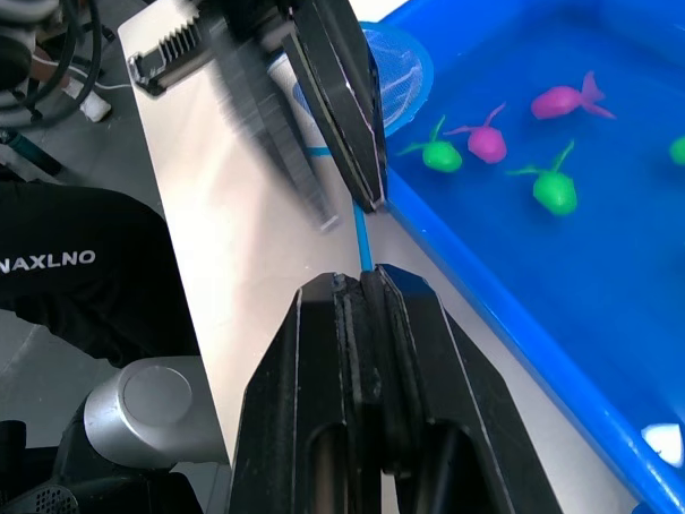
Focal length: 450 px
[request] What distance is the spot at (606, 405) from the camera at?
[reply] 13.2 cm
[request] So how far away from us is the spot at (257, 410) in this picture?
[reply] 6.1 cm
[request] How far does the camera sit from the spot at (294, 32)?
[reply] 12.3 cm
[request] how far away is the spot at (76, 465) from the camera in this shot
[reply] 34.8 cm
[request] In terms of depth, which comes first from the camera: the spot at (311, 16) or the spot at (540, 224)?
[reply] The spot at (311, 16)
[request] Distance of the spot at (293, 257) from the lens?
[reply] 28.9 cm
